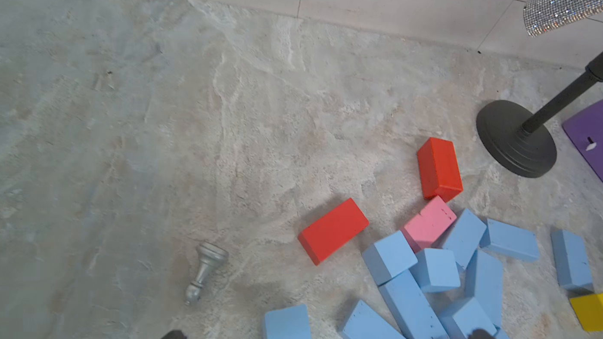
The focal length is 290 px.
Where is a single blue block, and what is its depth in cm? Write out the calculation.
Pixel: (287, 334)
Edge pixels: (265, 338), (310, 330)
Span in the image = sqrt((310 - 265)**2 + (338 - 330)**2) = 46 px
Real span ~ 2.9 cm
Depth = focal length * real span / span in the image = 290 * 2.9 / 46 = 18.3 cm
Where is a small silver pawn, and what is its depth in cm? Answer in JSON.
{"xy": [205, 271], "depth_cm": 20.7}
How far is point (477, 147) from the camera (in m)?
0.36
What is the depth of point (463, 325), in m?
0.22
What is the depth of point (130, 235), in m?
0.21
